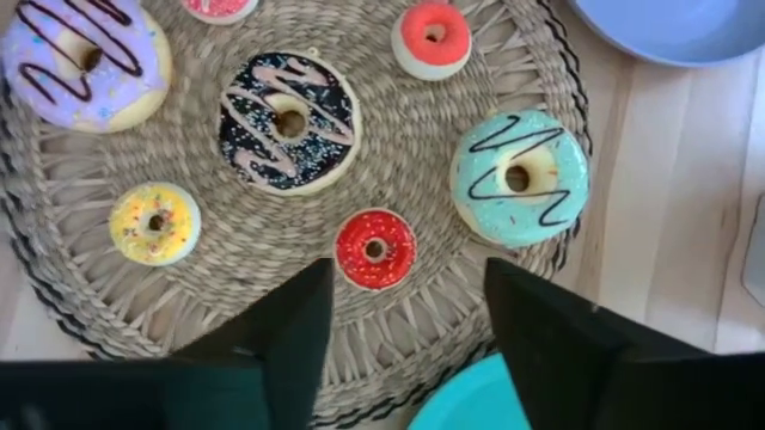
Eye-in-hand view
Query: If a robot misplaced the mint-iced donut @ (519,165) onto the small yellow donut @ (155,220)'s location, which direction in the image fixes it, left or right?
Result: Right
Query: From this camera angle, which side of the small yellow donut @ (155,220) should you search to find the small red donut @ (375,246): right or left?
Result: Right
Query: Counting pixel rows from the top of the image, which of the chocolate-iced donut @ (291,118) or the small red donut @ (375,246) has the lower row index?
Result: The chocolate-iced donut
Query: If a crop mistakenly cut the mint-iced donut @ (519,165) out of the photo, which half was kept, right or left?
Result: Left
